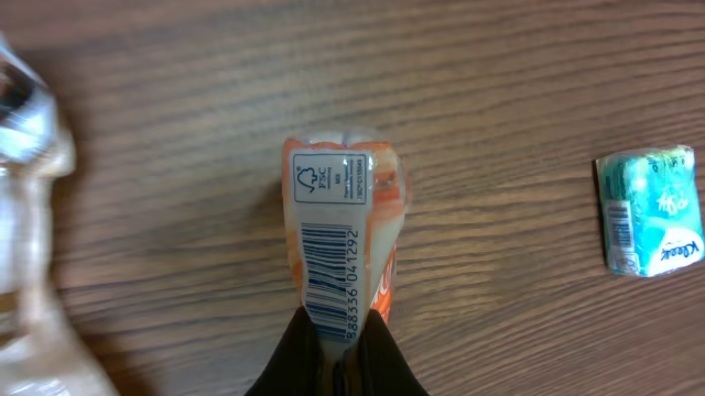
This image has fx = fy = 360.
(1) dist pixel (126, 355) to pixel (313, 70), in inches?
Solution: 6.5 in
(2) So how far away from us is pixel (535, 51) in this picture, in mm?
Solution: 224 mm
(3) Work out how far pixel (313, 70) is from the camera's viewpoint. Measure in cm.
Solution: 18.7 cm
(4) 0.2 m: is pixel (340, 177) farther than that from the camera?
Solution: no
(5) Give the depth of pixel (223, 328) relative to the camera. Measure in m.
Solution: 0.174 m
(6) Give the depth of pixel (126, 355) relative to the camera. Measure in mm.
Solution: 163 mm
